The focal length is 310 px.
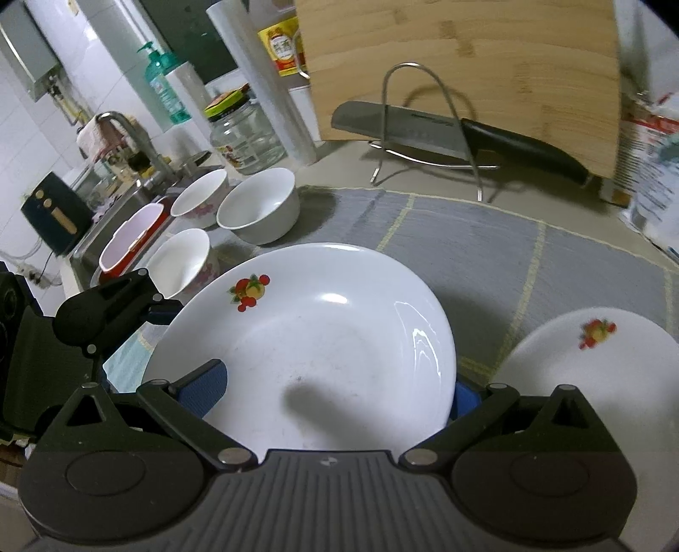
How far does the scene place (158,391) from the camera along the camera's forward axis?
0.278ft

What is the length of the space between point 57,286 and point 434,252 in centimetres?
199.5

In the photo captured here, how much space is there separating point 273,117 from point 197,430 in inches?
17.65

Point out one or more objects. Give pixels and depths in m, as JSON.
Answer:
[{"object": "plate", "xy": [321, 340], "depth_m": 0.172}]

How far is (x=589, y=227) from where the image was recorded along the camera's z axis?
22.2 cm

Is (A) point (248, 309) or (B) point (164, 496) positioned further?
(A) point (248, 309)

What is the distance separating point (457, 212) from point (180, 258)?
1.106 feet

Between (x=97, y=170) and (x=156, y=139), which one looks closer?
(x=156, y=139)

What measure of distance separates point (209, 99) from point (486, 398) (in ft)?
2.080

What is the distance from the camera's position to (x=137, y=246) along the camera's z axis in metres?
0.549

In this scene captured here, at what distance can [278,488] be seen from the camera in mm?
48

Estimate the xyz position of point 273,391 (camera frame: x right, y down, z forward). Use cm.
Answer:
(-3.0, 5.3, 16.2)

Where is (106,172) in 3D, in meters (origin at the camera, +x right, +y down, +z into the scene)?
(-1.068, -0.573, 1.163)

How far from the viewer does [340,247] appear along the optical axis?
0.177 m

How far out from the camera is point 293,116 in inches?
16.18

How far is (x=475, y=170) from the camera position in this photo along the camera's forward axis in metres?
0.266

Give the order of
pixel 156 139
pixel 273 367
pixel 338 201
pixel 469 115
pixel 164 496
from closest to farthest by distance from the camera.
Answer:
1. pixel 164 496
2. pixel 273 367
3. pixel 469 115
4. pixel 338 201
5. pixel 156 139

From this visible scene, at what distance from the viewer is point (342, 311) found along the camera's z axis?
17.7cm
